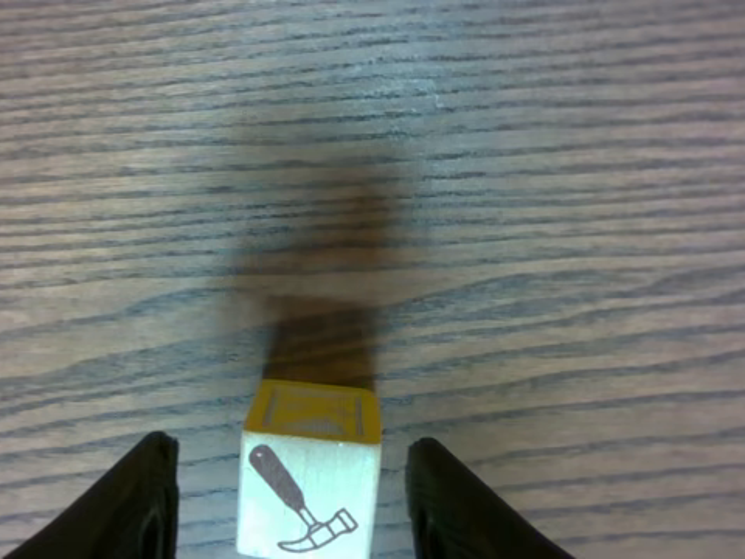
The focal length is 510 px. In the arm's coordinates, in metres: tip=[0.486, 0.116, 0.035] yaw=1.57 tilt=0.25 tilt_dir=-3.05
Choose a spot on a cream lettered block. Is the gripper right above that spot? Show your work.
Cream lettered block: pixel (309, 458)
Spot straight below the gripper: (308, 431)
Offset right in the image ≈ 0.000 m
Offset up in the image ≈ -0.005 m
Image right, in the arm's axes = (cos(yaw), sin(yaw)) = (cos(1.57), sin(1.57)) = (0.001, 1.000)
Image up, in the arm's axes = (-sin(yaw), cos(yaw)) = (-1.000, 0.001)
Move = offset right × image right + offset up × image up = 0.000 × (0.001, 1.000) + (-0.005) × (-1.000, 0.001) = (0.005, 0.000) m
New position = tip + move = (0.486, 0.116) + (0.005, 0.000) = (0.491, 0.116) m
Length of the move = √(0.005² + 0.000²) = 0.005 m
Lined up (within 0.02 m)? 0.005 < 0.02, so yes
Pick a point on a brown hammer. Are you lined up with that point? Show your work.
Brown hammer: pixel (328, 530)
Spot straight below the gripper: (308, 431)
Offset right in the image ≈ 0.004 m
Offset up in the image ≈ -0.021 m
Image right, in the arm's axes = (cos(yaw), sin(yaw)) = (cos(1.57), sin(1.57)) = (0.001, 1.000)
Image up, in the arm's axes = (-sin(yaw), cos(yaw)) = (-1.000, 0.001)
Move = offset right × image right + offset up × image up = 0.004 × (0.001, 1.000) + (-0.021) × (-1.000, 0.001) = (0.021, 0.004) m
New position = tip + move = (0.486, 0.116) + (0.021, 0.004) = (0.507, 0.120) m
Length of the move = √(0.021² + 0.004²) = 0.021 m
Lined up (within 0.02 m)? 0.021 ≥ 0.02, so no
